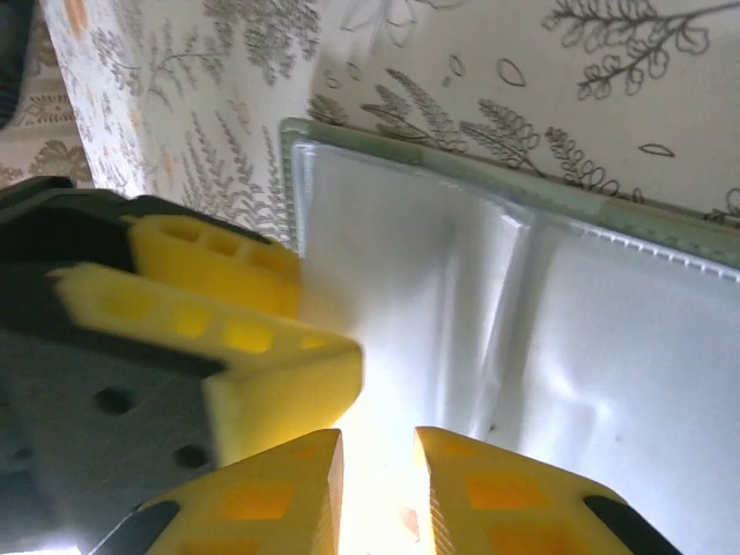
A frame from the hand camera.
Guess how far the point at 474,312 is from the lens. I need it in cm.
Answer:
10.3 centimetres
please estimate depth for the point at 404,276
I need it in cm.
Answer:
11.7 centimetres
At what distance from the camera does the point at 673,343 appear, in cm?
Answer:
7.4 centimetres
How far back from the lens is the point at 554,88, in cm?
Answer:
7.7 centimetres
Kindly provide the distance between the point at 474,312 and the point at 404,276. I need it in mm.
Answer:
23 millimetres
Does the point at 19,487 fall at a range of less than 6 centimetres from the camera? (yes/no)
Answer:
no
